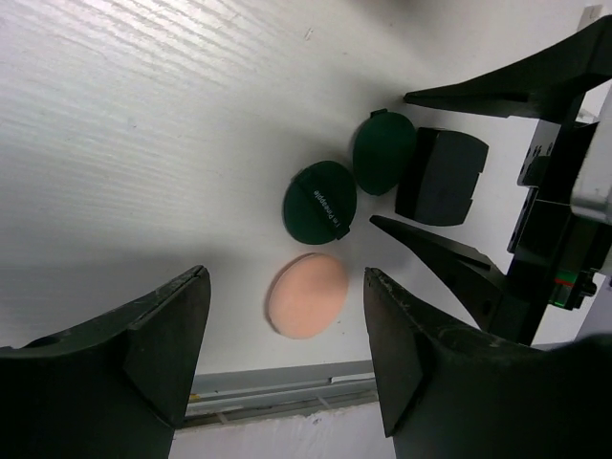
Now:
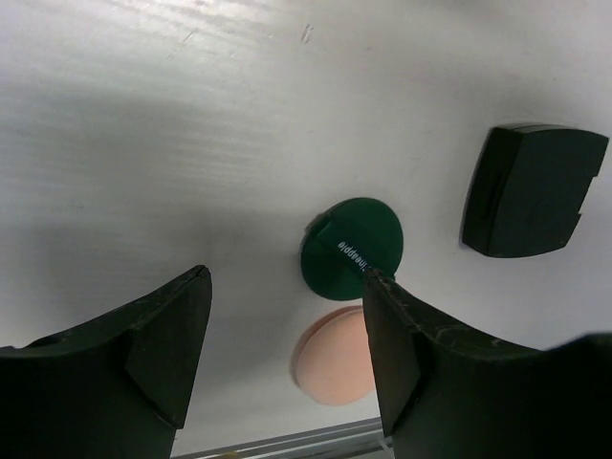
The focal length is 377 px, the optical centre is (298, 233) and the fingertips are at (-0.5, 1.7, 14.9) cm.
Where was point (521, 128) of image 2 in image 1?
[436, 129]
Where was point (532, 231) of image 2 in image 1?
[442, 206]
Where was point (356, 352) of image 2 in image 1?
[317, 291]
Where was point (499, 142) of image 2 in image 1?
[421, 137]
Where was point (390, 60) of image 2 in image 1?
[357, 65]
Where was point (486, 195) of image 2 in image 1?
[413, 174]
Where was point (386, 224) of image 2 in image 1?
[346, 183]
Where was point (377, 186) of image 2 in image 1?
[341, 155]
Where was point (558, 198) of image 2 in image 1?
[459, 183]
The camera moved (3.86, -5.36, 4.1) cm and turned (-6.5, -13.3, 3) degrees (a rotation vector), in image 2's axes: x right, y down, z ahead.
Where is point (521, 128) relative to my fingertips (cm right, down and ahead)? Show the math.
In image 1: (436, 129)
Lens distortion: small
Corrected for the turn = (436, 129) rotated by (6.5, 13.3, -3) degrees = (548, 53)
Shift in y = 53 − 128 = -75 px
Pixels from centre = 53 − 233 = -180 px
Depth = (focal length × move down − pixels from centre × move ahead) / shift = (377 × (-5.36) − (-180) × 4.1) / (-75) = (-2020.72 − (-738)) / (-75) = -1282.72 / (-75) = 17.1 cm
Right of the camera ≈ 10.3 cm
Down from the camera ≈ -4.8 cm
Offset = (right, down, depth) − fingertips = (10.3, -4.8, 17.1) − (-0.5, 1.7, 14.9) = (10.8, -6.5, 2.2) cm
Would closing now pinch that exact spot? no
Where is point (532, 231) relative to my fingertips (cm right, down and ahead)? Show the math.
In image 1: (442, 206)
Lens distortion: small
Corrected for the turn = (442, 206) rotated by (6.5, 13.3, -3) degrees = (555, 145)
Shift in y = 145 − 231 = -86 px
Pixels from centre = 145 − 233 = -88 px
Depth = (focal length × move down − pixels from centre × move ahead) / shift = (377 × (-5.36) − (-88) × 4.1) / (-86) = (-2020.72 − (-360.8)) / (-86) = -1659.92 / (-86) = 19.3 cm
Right of the camera = (x − centre x) × depth / focal length = (532 − 298) × 19.3 / 377 = 12.0 cm
Down from the camera = (y − centre y) × depth / focal length = (231 − 233) × 19.3 / 377 = -0.1 cm
Offset = (right, down, depth) − fingertips = (12.0, -0.1, 19.3) − (-0.5, 1.7, 14.9) = (12.5, -1.8, 4.4) cm
Would closing now pinch that exact spot? no
